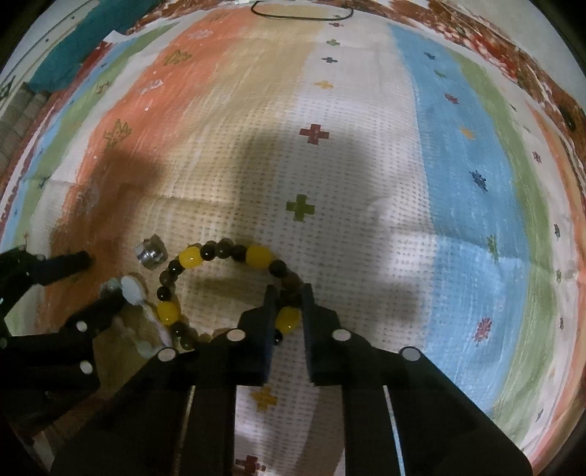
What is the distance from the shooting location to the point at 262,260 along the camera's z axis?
0.117 metres

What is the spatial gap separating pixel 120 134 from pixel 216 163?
0.124 meters

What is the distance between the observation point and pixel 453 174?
0.133 m

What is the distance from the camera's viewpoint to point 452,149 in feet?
0.461

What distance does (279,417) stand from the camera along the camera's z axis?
3.80 inches

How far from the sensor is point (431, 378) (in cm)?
5.2

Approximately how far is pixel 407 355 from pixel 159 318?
0.423 feet

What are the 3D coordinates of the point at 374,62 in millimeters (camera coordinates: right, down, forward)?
(88, -189, 173)

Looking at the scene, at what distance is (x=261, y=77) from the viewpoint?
16.3cm

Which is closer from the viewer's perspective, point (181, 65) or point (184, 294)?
point (184, 294)

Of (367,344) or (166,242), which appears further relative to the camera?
(166,242)

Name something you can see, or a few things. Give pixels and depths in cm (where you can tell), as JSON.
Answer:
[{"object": "silver ring", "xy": [151, 252]}, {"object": "striped mat", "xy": [366, 182], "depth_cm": 13.0}, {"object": "yellow bead", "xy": [288, 318], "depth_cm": 11.2}]

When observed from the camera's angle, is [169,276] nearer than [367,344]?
No

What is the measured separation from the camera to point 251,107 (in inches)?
5.96

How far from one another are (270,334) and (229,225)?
6.9 cm

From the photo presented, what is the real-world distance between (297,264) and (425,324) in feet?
0.267

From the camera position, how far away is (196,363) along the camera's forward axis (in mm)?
65

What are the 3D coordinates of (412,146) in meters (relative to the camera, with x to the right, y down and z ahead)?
(0.089, -0.069, 0.140)
